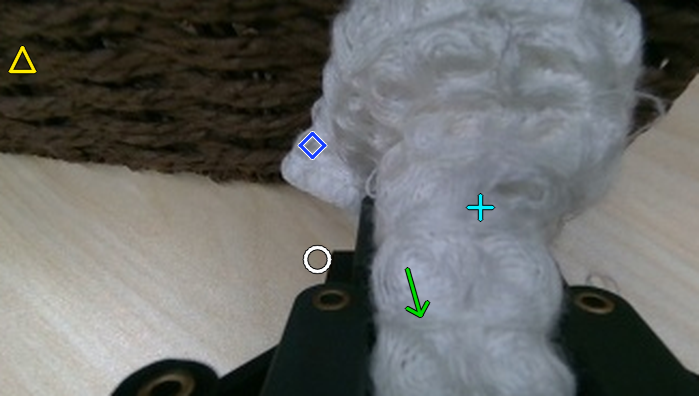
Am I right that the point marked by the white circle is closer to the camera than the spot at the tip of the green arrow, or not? Nope
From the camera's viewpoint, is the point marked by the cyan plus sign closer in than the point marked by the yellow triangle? Yep
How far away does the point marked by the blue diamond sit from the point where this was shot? ~89 millimetres
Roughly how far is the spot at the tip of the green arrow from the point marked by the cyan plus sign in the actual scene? ~17 millimetres
